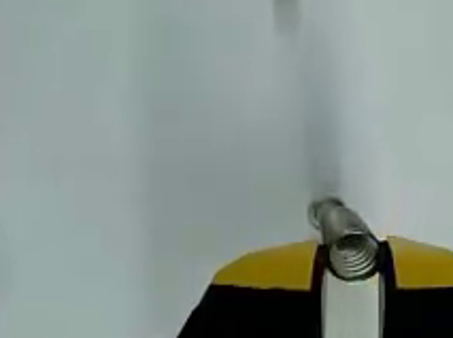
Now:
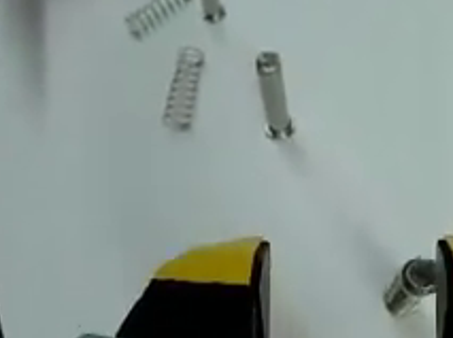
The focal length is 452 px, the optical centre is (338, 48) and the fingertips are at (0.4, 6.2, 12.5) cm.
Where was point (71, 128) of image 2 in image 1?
out of view
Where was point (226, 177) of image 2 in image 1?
[208, 5]
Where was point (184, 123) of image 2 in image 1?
out of view
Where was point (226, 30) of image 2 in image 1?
out of view
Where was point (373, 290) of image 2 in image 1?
[306, 194]
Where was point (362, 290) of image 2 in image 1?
[295, 189]
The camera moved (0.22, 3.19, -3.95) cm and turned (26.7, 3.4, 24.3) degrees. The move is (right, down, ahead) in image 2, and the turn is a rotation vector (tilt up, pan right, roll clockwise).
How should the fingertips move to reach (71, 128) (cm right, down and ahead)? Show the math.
Same point in image 1: out of view, so can't triangulate
Depth ≈ 24.2 cm
Right of the camera ≈ -16.6 cm
Down from the camera ≈ 5.0 cm
From the fingertips = (right, down, depth) − fingertips = (-16.6, 5.0, 24.2) − (0.4, 6.2, 12.5) = (-17.0, -1.2, 11.7) cm
Between the fingers? no
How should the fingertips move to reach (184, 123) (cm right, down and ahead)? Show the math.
Same point in image 1: out of view, so can't triangulate
Depth ≈ 24.9 cm
Right of the camera ≈ -8.9 cm
Down from the camera ≈ 4.3 cm
From the fingertips = (right, down, depth) − fingertips = (-8.9, 4.3, 24.9) − (0.4, 6.2, 12.5) = (-9.3, -1.9, 12.4) cm
Between the fingers? no
